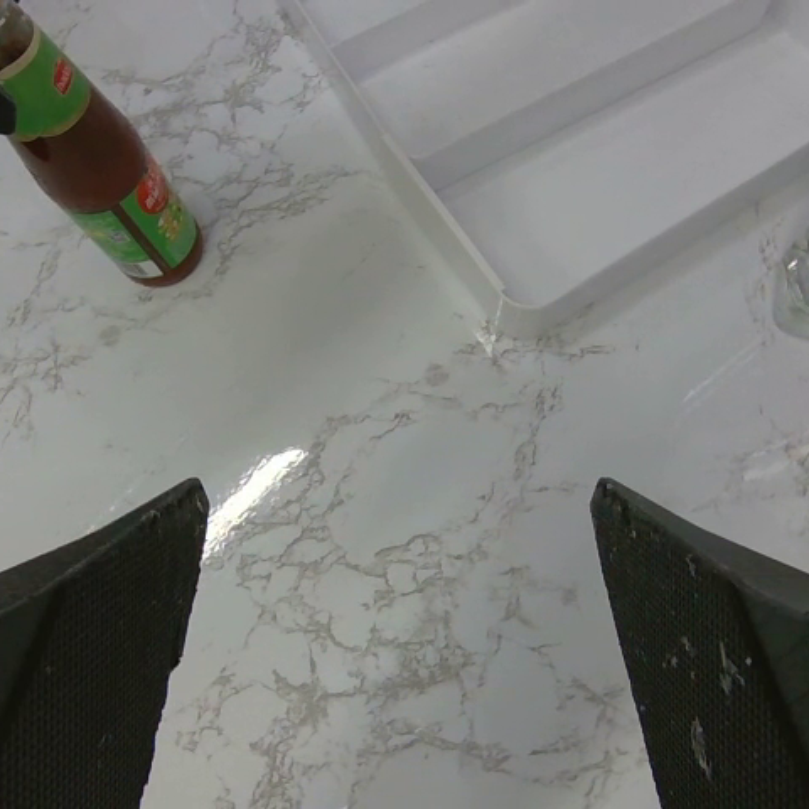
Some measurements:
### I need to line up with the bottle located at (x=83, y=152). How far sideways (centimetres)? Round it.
left 14 cm

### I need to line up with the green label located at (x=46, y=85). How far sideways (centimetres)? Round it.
left 14 cm

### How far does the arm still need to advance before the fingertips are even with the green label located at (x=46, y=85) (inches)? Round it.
about 7 in

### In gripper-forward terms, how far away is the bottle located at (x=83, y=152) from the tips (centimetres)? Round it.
about 19 cm

